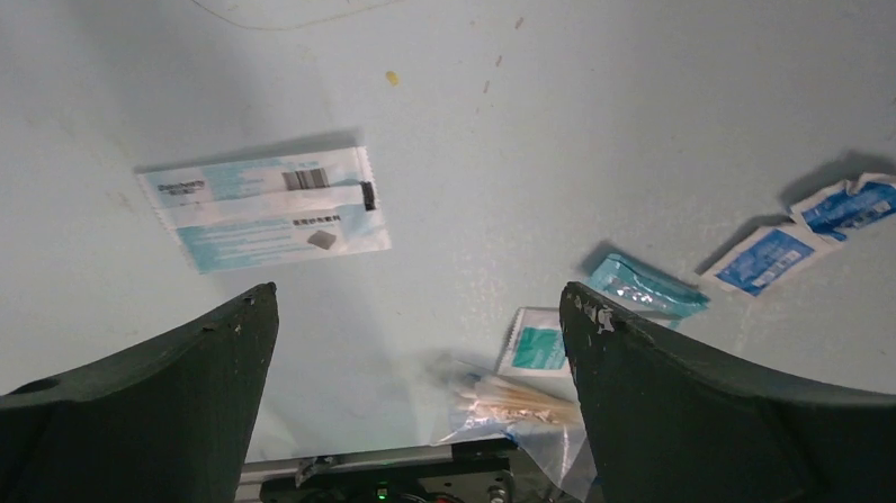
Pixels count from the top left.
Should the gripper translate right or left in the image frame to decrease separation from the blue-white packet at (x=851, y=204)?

right

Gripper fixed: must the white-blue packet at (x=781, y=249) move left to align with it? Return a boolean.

true

